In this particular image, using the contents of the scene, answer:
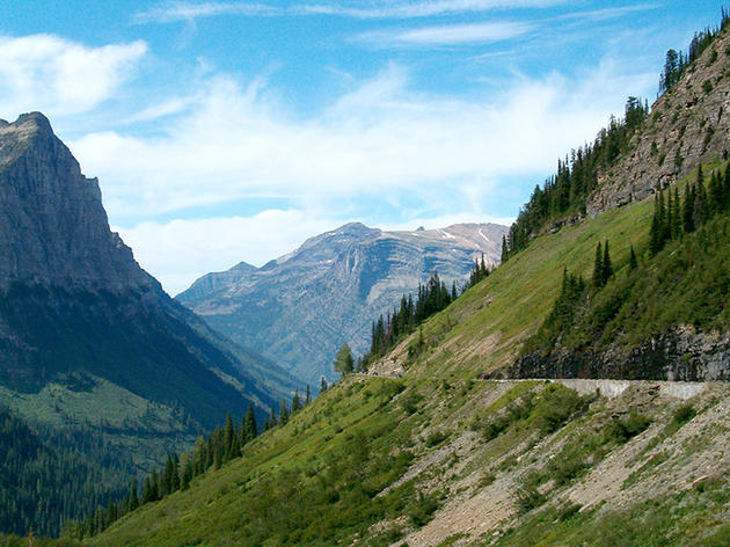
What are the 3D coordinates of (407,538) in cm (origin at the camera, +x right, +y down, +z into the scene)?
(265, 1658, 3938)

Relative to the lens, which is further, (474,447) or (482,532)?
(474,447)

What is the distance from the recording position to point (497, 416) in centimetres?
4881

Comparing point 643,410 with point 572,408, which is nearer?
point 643,410

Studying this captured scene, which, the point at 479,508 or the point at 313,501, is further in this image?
the point at 313,501

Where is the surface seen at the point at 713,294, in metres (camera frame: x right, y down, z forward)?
(27.84, 1.71, 50.28)

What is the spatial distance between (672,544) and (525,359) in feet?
185

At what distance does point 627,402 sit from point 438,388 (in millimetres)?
37292

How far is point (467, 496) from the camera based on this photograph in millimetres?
39156

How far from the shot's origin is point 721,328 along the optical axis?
46.7 metres

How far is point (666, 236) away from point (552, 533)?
6094cm

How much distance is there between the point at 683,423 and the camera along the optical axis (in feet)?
95.8

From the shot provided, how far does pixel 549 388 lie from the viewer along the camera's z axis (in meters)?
46.7

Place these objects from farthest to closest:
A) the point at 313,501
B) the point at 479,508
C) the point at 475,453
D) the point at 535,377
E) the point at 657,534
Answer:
the point at 535,377, the point at 313,501, the point at 475,453, the point at 479,508, the point at 657,534

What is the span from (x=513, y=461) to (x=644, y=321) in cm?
2491

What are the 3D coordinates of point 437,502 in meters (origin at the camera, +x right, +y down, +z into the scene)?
(4.75, 15.01, 41.25)

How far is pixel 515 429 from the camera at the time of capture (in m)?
44.9

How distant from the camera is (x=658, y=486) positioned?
81.0 ft

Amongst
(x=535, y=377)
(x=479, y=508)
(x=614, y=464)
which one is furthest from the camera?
(x=535, y=377)

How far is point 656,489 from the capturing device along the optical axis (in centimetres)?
2450

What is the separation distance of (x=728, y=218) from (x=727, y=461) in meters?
49.6

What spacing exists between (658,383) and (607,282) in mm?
44431

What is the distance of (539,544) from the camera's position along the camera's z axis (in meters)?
26.0
